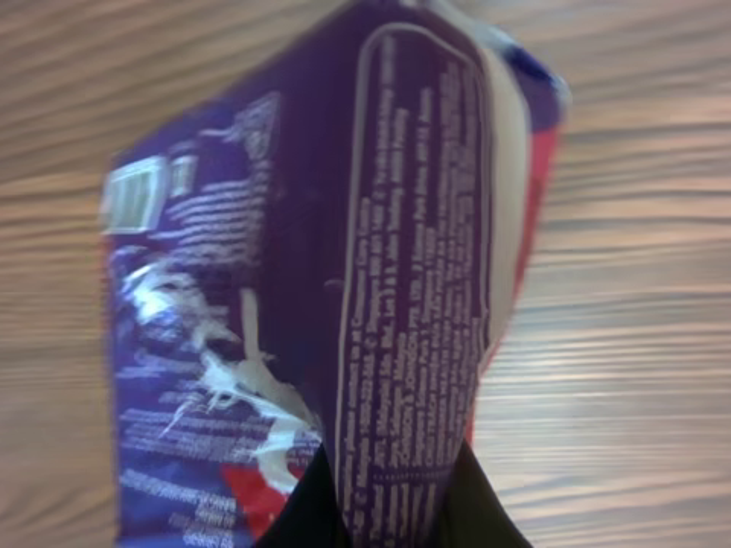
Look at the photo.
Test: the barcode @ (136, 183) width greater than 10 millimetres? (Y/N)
Y
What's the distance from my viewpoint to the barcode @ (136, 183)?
18.8 centimetres
